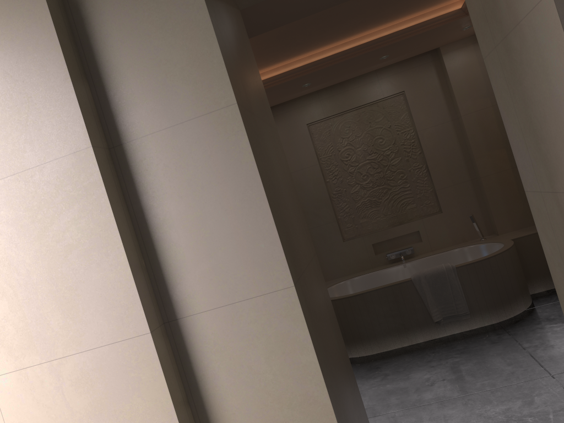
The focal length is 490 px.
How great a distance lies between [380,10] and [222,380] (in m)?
3.09

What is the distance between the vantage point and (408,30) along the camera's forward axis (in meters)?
4.11

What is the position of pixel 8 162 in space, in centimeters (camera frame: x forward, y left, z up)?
(163, 91, 16)

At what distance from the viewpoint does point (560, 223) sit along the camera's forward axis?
193cm

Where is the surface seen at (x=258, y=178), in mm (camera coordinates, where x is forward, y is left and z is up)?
(1614, 77, 110)

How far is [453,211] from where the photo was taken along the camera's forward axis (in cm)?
505

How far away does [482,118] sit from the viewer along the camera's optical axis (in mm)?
4814

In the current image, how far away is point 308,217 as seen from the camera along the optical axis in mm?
5289

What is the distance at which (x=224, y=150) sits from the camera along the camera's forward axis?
64.1 inches

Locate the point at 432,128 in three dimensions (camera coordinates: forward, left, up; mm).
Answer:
(5039, -1548, 855)

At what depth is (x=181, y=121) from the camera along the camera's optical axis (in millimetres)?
1647

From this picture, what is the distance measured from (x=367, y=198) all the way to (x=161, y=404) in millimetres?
3923

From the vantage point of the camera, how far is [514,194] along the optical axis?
4.80 m

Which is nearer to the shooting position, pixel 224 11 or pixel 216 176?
pixel 216 176

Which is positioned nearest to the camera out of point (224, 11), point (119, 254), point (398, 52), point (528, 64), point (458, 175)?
point (119, 254)

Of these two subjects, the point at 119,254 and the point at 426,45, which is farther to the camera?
the point at 426,45

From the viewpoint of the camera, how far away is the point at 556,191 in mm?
1879

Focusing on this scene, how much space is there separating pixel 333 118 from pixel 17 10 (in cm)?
390

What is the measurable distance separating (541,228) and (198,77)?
1624mm

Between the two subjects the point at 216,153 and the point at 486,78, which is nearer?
the point at 216,153

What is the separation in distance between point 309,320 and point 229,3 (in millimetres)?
1414

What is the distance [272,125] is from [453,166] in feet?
10.8

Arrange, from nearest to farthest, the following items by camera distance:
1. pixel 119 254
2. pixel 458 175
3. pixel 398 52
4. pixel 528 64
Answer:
pixel 119 254, pixel 528 64, pixel 398 52, pixel 458 175
